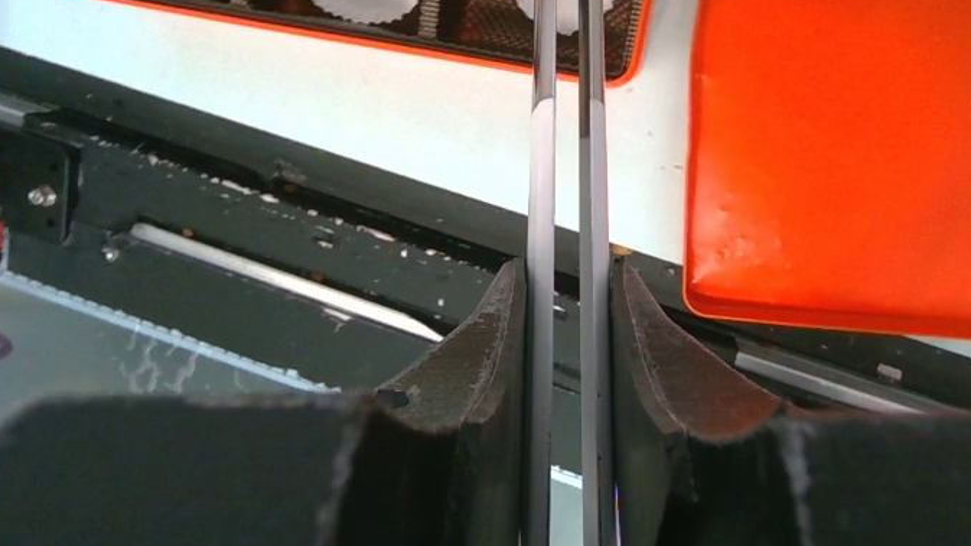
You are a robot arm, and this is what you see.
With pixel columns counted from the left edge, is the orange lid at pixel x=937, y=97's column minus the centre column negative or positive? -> Positive
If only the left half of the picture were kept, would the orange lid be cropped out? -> Yes
